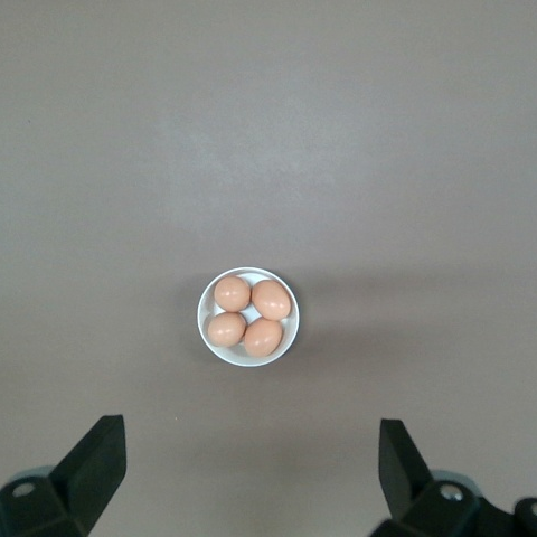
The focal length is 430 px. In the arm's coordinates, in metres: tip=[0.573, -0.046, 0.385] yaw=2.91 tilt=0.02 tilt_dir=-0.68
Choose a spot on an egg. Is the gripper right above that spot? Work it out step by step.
Egg: pixel (271, 299)
Going straight down, the gripper lands at: (279, 290)
Gap right in the image ~ -0.010 m
Gap up in the image ~ -0.011 m
Image right, in the arm's axes = (cos(yaw), sin(yaw)) = (cos(2.91), sin(2.91)) = (-0.973, 0.230)
Image up, in the arm's axes = (-sin(yaw), cos(yaw)) = (-0.230, -0.973)
Move = gap right * image right + gap up * image up = -0.010 * (-0.973, 0.230) + (-0.011) * (-0.230, -0.973) = (0.012, 0.008) m
Target = tip + move = (0.573, -0.046) + (0.012, 0.008) = (0.585, -0.038) m
Length of the move = sqrt(0.012**2 + 0.008**2) = 0.014 m
Lined up (within 0.02 m)? 0.014 < 0.02, so yes
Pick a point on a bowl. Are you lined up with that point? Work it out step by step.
Bowl: pixel (235, 355)
Going straight down, the gripper lands at: (279, 290)
Gap right in the image ~ -0.054 m
Gap up in the image ~ -0.080 m
Image right, in the arm's axes = (cos(yaw), sin(yaw)) = (cos(2.91), sin(2.91)) = (-0.973, 0.230)
Image up, in the arm's axes = (-sin(yaw), cos(yaw)) = (-0.230, -0.973)
Move = gap right * image right + gap up * image up = -0.054 * (-0.973, 0.230) + (-0.080) * (-0.230, -0.973) = (0.071, 0.065) m
Target = tip + move = (0.573, -0.046) + (0.071, 0.065) = (0.644, 0.019) m
Length of the move = sqrt(0.071**2 + 0.065**2) = 0.096 m
Lined up (within 0.02 m)? 0.096 >= 0.02, so no
